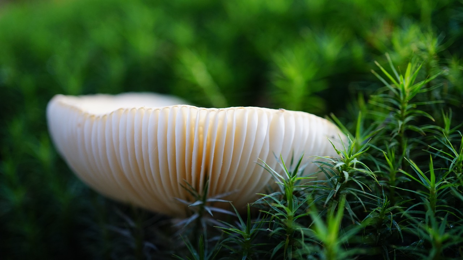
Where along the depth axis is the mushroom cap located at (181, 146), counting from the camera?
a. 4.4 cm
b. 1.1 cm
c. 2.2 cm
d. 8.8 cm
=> d. 8.8 cm
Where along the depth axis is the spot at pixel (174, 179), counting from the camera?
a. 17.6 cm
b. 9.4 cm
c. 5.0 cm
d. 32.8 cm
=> b. 9.4 cm
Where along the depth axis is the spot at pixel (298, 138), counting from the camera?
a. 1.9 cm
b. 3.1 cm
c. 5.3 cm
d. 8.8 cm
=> d. 8.8 cm
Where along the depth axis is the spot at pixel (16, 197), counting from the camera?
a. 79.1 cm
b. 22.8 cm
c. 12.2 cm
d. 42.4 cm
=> c. 12.2 cm
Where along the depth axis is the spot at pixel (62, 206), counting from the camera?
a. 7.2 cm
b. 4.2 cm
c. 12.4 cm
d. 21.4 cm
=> c. 12.4 cm
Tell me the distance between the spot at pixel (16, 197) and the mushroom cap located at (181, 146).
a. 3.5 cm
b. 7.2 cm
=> b. 7.2 cm
